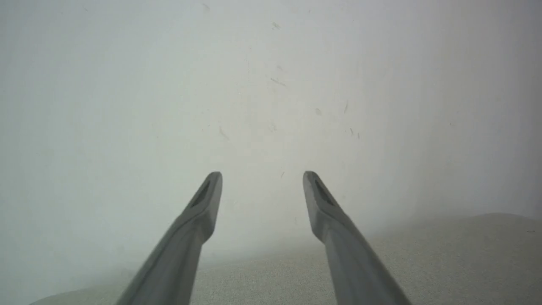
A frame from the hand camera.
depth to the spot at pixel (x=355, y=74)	42 cm.
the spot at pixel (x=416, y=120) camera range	47 cm.
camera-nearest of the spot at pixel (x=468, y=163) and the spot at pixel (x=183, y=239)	The spot at pixel (x=183, y=239).
